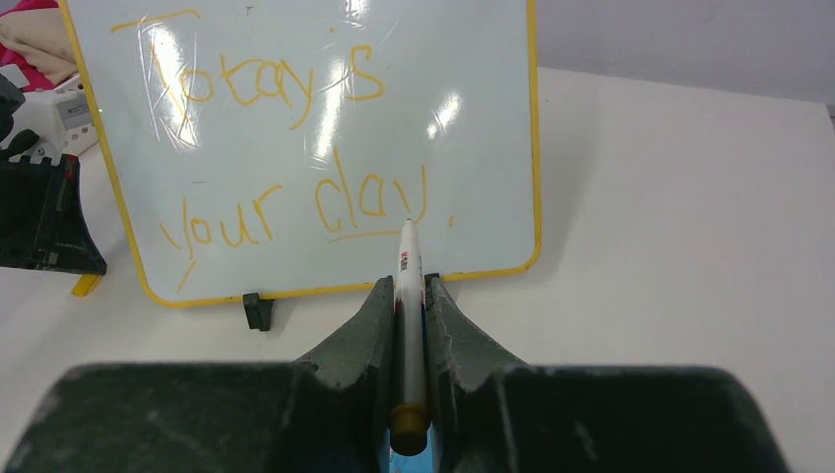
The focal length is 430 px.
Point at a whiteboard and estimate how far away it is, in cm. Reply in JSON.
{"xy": [311, 120], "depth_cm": 33.4}
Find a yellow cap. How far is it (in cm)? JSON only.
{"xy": [407, 416], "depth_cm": 9.0}
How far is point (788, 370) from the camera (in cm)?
33.2
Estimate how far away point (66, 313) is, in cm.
40.6
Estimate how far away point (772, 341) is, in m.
0.346
